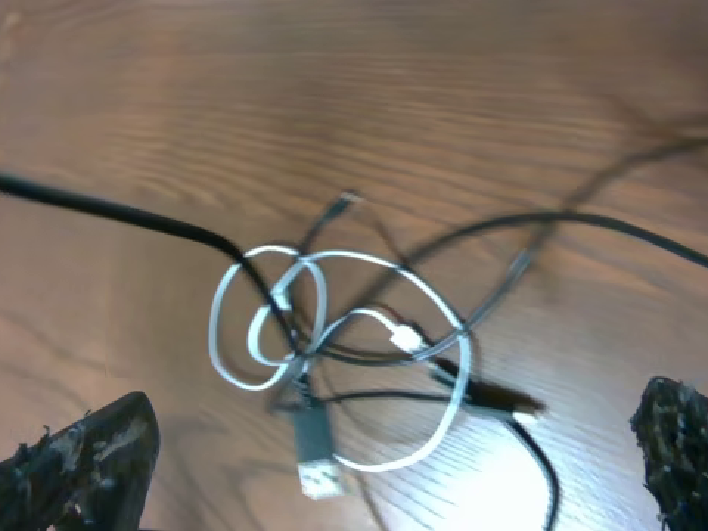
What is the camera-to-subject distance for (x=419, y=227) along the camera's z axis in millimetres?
324

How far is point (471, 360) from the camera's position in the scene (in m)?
0.296

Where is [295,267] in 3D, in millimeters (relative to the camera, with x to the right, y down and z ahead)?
(-45, 2, 378)

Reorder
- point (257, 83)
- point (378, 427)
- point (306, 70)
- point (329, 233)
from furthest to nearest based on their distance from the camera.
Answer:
1. point (257, 83)
2. point (306, 70)
3. point (329, 233)
4. point (378, 427)

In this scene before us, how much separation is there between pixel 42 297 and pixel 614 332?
615mm

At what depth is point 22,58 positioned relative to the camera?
2.220ft

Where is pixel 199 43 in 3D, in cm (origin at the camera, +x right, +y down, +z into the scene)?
(-14.9, -21.6, 47.1)

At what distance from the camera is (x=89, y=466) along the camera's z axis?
7.9 centimetres

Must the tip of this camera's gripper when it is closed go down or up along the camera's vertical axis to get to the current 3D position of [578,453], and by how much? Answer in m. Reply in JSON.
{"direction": "down", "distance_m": 0.070}

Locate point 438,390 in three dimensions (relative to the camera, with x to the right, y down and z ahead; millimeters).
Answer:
(55, 80, 306)

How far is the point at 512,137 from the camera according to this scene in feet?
0.962

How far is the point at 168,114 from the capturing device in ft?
1.600

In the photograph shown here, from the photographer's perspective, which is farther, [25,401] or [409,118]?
[25,401]

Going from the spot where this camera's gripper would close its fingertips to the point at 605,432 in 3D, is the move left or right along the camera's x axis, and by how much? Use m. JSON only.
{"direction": "right", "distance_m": 0.131}

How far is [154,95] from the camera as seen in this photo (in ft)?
1.651

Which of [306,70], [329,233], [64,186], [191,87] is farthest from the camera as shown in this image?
[64,186]

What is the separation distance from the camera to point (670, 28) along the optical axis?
250 millimetres

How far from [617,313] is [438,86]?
0.187 meters

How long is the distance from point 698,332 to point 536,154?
0.132 meters

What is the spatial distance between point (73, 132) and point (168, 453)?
397mm

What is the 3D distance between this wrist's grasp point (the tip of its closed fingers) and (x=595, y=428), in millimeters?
211

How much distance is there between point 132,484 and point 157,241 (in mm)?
421

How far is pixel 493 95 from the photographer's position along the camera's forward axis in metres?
0.302

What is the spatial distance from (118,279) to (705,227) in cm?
50.6

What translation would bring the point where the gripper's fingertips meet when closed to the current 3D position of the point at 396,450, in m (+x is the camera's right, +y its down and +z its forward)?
(0.023, 0.090, 0.225)

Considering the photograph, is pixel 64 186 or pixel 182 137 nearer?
pixel 182 137

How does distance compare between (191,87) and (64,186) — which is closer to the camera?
(191,87)
